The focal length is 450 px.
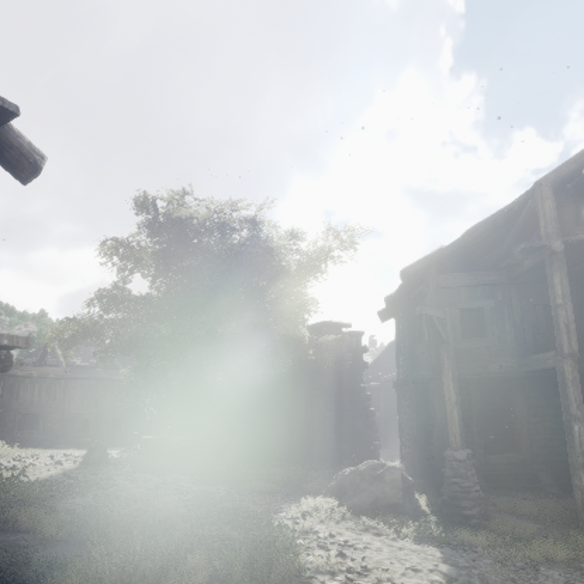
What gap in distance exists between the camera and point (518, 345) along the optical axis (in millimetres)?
13567

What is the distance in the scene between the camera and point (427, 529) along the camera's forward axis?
9247 mm

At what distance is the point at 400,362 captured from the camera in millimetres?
18326

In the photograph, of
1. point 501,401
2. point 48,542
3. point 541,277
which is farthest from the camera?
point 501,401

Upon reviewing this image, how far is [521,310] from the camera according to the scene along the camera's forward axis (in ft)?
45.3

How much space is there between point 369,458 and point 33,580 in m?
18.7

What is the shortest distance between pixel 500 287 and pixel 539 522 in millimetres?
6593

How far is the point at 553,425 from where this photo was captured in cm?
1489

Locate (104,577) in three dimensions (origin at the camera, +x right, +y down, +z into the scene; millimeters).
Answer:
(-2489, 3808, 5639)

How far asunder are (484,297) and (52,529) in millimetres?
12758

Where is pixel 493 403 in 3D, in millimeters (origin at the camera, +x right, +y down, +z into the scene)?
(7873, 4434, 17707)

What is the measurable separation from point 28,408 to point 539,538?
31.7 meters

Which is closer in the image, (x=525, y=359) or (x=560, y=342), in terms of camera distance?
(x=560, y=342)

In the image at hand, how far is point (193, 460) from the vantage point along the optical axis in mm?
20708

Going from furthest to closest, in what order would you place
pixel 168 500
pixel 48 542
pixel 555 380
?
pixel 555 380 → pixel 168 500 → pixel 48 542

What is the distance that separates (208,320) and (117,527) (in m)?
8.42

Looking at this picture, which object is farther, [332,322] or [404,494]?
[332,322]

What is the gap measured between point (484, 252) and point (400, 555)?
11.7 meters

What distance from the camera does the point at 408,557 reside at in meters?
7.58

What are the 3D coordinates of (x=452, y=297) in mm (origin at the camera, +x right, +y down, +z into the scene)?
(4918, 236, 14079)

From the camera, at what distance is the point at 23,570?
6.58 meters

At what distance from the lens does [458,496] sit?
10.6 meters

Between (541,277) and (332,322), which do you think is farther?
(332,322)
